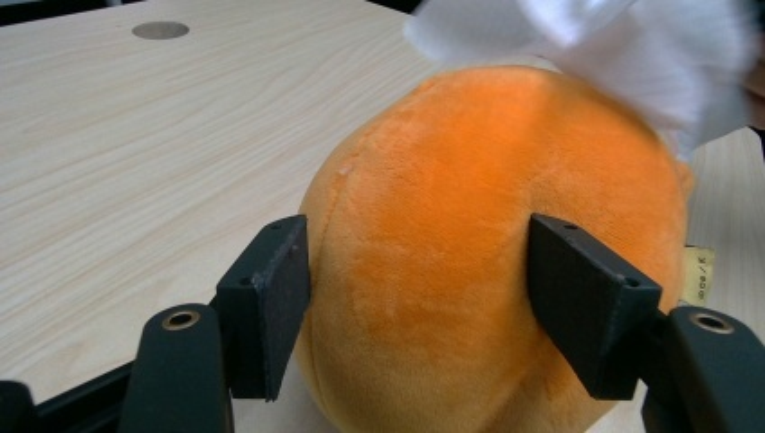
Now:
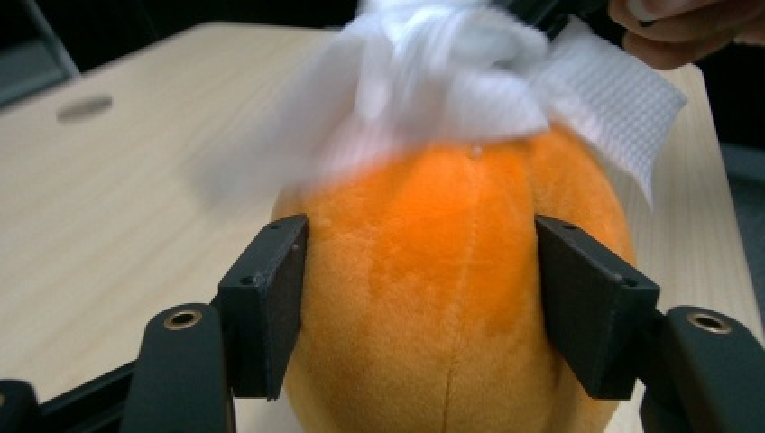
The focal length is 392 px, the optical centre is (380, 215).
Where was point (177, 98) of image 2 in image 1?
[253, 42]
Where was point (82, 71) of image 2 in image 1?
out of view
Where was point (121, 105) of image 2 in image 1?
[197, 36]
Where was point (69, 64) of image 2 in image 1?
out of view
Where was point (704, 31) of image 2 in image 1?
out of view
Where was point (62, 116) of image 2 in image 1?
[137, 33]
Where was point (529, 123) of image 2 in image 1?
moved
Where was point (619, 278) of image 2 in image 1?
on the gripper
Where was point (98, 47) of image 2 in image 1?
out of view
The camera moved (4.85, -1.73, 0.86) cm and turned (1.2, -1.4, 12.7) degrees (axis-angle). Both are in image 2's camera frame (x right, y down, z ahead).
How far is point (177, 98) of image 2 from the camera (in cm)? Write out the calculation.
Same point in image 1: (253, 42)
Lens distortion: small
Without the rotation = (253, 42) rotated by (-1.2, 1.4, -12.7) degrees = (231, 84)
Disparity in x = 231 - 177 = 54 px
Pixels from centre = 231 - 380 = -149 px
Depth = (focal length × move right - pixels from centre × move ahead) / disparity = (392 × 4.85 - (-149) × 0.86) / 54 = (1901.2 - (-128.14)) / 54 = 2029.34 / 54 = 37.6 cm
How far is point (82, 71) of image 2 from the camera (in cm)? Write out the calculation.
Same point in image 1: out of view, so can't triangulate
Depth ≈ 159.4 cm
